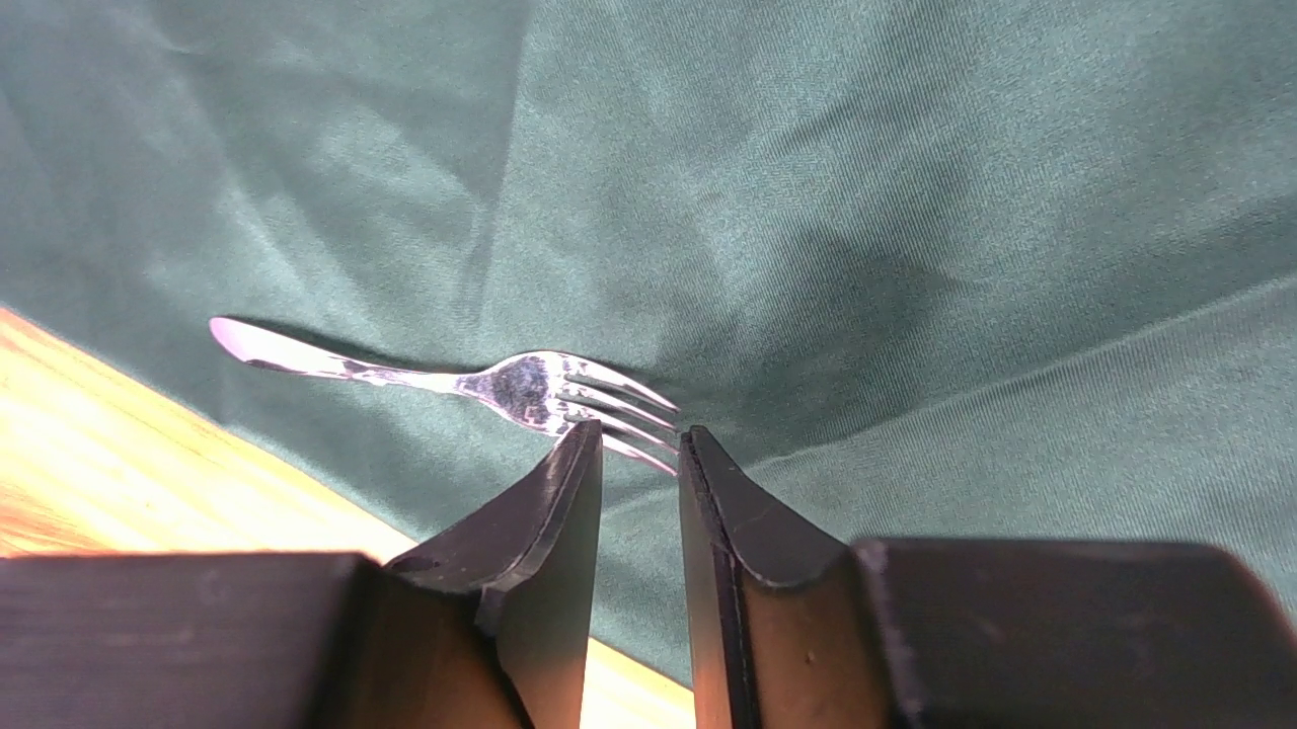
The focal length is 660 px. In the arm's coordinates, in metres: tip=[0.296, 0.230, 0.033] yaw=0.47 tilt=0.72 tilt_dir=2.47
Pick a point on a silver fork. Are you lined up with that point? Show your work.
Silver fork: pixel (529, 388)
Going straight down, the gripper lands at: (661, 415)
Offset right in the image ≈ -0.038 m
Offset up in the image ≈ 0.003 m
Image right, in the arm's axes = (cos(yaw), sin(yaw)) = (cos(0.47), sin(0.47)) = (0.892, 0.453)
Image up, in the arm's axes = (-sin(yaw), cos(yaw)) = (-0.453, 0.892)
Move = offset right × image right + offset up × image up = -0.038 × (0.892, 0.453) + 0.003 × (-0.453, 0.892) = (-0.035, -0.015) m
Target = tip + move = (0.296, 0.230) + (-0.035, -0.015) = (0.261, 0.215) m
Length of the move = √((-0.035)² + (-0.015)²) = 0.038 m
Lined up (within 0.02 m)? 0.038 ≥ 0.02, so no
